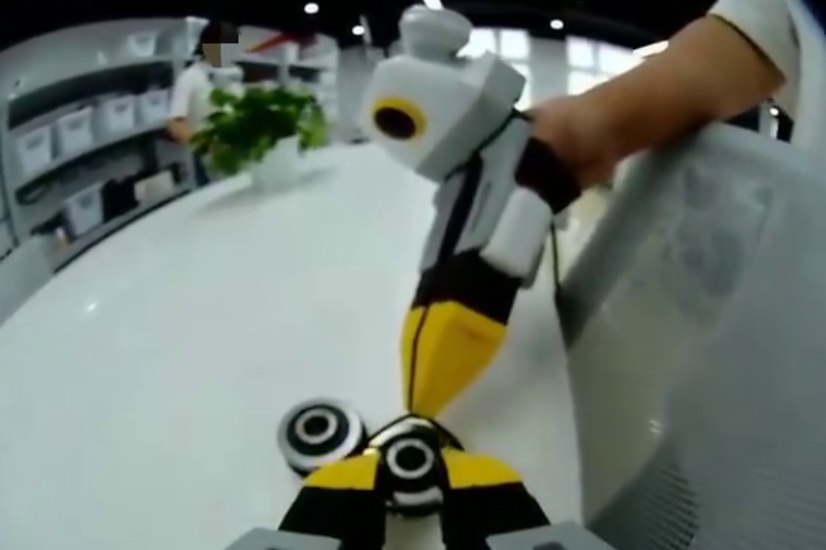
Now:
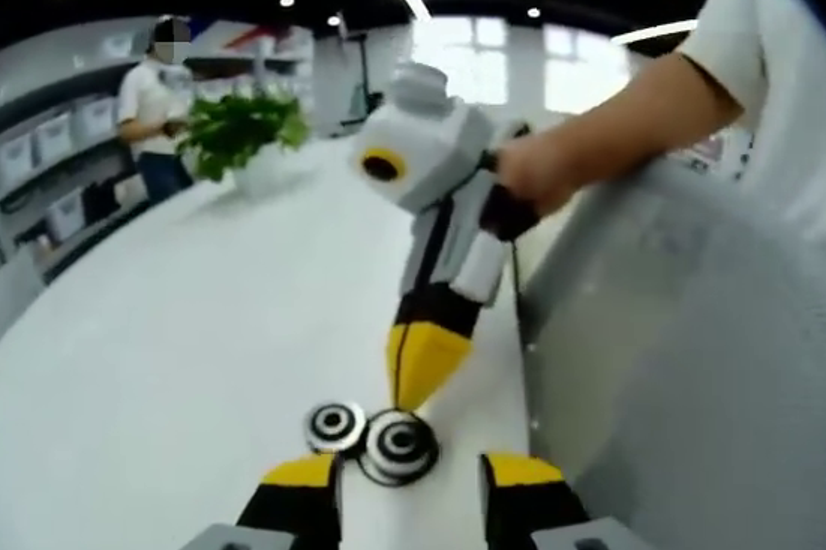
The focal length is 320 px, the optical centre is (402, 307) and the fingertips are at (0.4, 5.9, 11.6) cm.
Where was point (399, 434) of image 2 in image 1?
[410, 449]
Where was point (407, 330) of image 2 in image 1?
[425, 313]
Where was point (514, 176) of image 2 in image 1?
[553, 130]
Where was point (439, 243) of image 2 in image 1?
[467, 208]
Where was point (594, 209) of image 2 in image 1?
[641, 182]
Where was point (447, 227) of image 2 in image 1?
[476, 188]
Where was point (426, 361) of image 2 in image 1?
[448, 351]
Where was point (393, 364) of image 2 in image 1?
[408, 357]
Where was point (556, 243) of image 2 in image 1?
[600, 226]
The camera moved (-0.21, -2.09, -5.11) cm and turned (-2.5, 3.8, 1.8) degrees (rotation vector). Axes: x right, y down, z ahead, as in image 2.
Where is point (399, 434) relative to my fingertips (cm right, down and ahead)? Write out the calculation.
Same point in image 1: (410, 449)
Lens distortion: small
Without the rotation = (410, 449) rotated by (2.5, -3.8, -1.8) degrees = (393, 433)
Shift in x = 393 − 399 = -6 px, too small to triangulate
Depth by eye ≈ 18.7 cm
Right of the camera ≈ -0.2 cm
Down from the camera ≈ 7.9 cm
Offset = (right, down, depth) − fingertips = (-0.2, 7.9, 18.7) − (0.4, 5.9, 11.6) = (-0.6, 2.0, 7.1) cm
Between the fingers? no
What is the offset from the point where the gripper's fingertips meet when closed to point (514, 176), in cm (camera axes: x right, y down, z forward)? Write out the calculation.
Same point in image 1: (553, 130)
Lens distortion: too large to triangulate
Depth by eye ≈ 17.9 cm
Right of the camera ≈ 7.0 cm
Down from the camera ≈ -8.2 cm
Offset = (right, down, depth) − fingertips = (7.0, -8.2, 17.9) − (0.4, 5.9, 11.6) = (6.6, -14.1, 6.3) cm
Between the fingers? no
